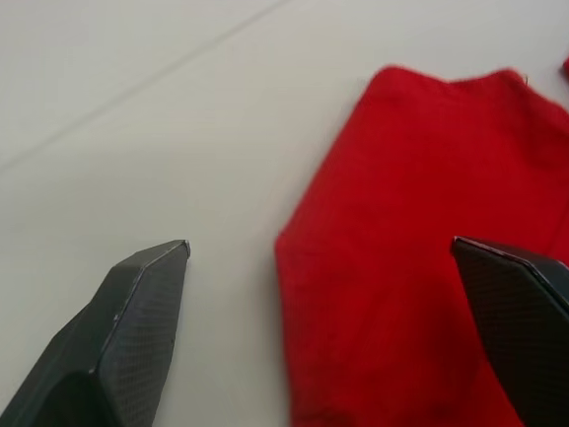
Prompt: Please tell me the depth of the spot at (x=480, y=129) as seen from the camera. No need to be exact.
Response: About 15 cm

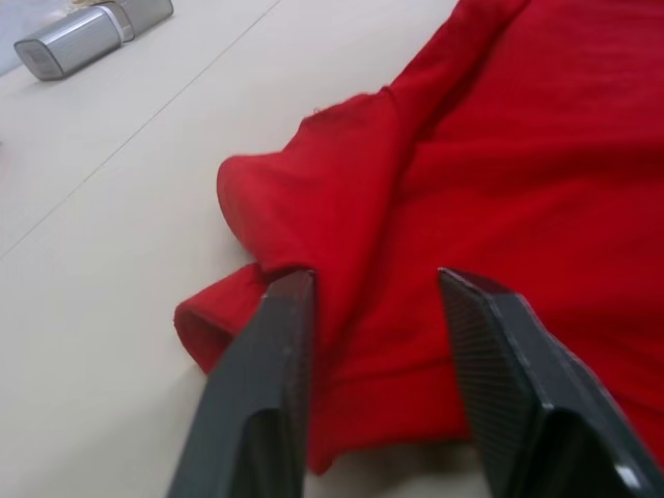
Prompt: Please tell me the depth of the spot at (x=603, y=20) as seen from the camera. No need to be exact.
Response: About 21 cm

